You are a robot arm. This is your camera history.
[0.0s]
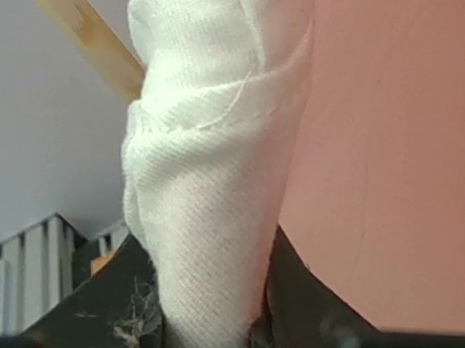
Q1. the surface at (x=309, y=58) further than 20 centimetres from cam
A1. no

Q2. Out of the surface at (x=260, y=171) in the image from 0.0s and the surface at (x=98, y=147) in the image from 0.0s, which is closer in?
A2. the surface at (x=260, y=171) in the image from 0.0s

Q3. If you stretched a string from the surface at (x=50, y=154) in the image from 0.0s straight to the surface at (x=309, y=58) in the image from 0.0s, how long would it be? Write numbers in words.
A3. sixty-three centimetres

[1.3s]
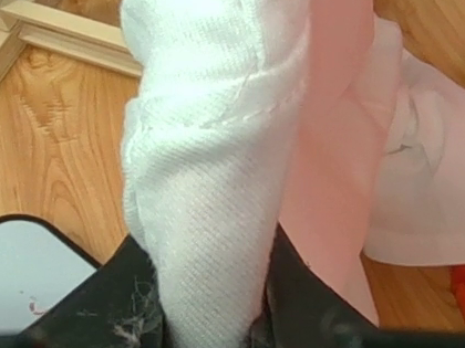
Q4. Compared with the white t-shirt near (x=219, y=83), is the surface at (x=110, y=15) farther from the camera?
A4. yes

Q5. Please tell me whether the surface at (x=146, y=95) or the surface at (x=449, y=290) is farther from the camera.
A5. the surface at (x=449, y=290)

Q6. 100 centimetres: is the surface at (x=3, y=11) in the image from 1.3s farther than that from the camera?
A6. no

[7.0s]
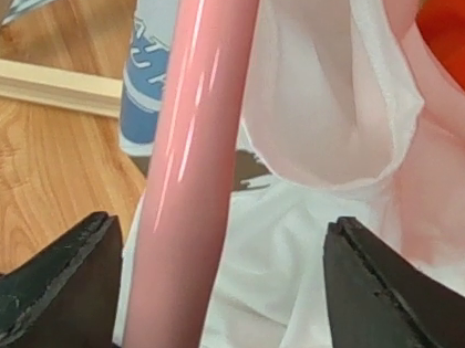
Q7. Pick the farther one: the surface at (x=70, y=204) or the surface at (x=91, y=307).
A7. the surface at (x=70, y=204)

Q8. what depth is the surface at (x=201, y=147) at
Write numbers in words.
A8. eleven centimetres

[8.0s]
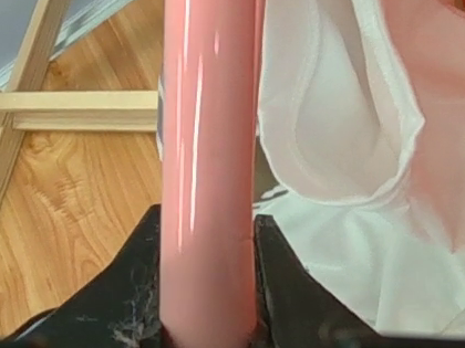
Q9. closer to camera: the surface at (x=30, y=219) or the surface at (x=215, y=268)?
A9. the surface at (x=215, y=268)

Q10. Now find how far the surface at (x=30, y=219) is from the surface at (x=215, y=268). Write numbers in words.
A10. forty-five centimetres

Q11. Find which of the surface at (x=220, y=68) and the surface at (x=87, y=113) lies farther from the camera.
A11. the surface at (x=87, y=113)

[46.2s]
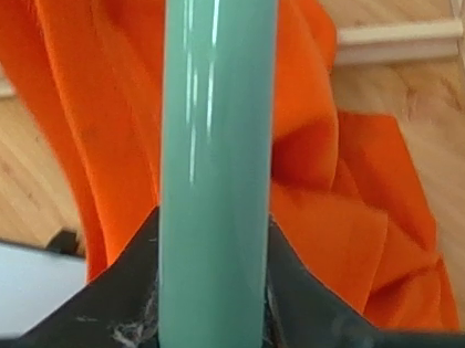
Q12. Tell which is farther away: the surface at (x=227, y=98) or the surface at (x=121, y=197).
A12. the surface at (x=121, y=197)

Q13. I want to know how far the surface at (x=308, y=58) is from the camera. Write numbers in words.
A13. fifty-six centimetres

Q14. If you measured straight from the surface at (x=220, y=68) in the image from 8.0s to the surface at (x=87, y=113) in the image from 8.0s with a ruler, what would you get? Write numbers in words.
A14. forty-one centimetres

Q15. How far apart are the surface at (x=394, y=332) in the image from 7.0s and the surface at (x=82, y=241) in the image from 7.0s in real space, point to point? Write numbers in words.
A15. six centimetres

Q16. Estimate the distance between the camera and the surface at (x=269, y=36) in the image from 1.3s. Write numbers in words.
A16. eight centimetres

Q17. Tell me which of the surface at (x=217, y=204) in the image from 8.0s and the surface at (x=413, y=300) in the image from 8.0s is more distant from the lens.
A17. the surface at (x=413, y=300) in the image from 8.0s

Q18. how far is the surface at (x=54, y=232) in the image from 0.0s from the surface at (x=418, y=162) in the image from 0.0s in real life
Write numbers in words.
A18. sixty centimetres

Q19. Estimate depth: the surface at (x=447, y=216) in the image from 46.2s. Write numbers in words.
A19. fifty-six centimetres

